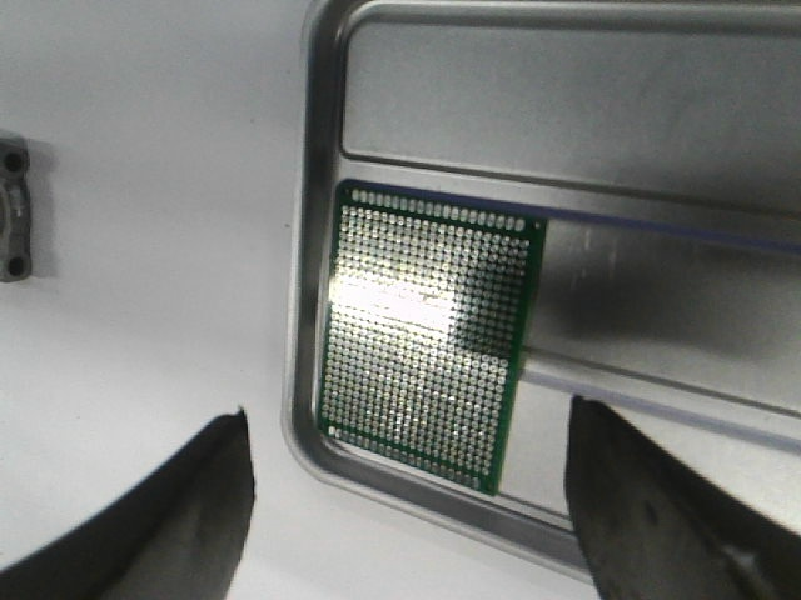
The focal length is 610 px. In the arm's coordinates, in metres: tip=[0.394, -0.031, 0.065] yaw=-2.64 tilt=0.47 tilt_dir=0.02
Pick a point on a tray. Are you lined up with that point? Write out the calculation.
Tray: at (309, 250)
Going straight down, the gripper lands at: (495, 373)
Offset right in the picture ≈ -0.056 m
Offset up in the picture ≈ 0.033 m
Picture right, in the arm's axes = (cos(yaw), sin(yaw)) = (cos(-2.64), sin(-2.64)) = (-0.877, -0.481)
Picture up, in the arm's axes = (-sin(yaw), cos(yaw)) = (0.481, -0.877)
Move = offset right × picture right + offset up × picture up = -0.056 × (-0.877, -0.481) + 0.033 × (0.481, -0.877) = (0.065, -0.002) m
Target = tip + move = (0.394, -0.031) + (0.065, -0.002) = (0.459, -0.033) m
Length of the move = √(0.065² + (-0.002)²) = 0.065 m
Lined up (within 0.02 m)? 0.065 ≥ 0.02, so no
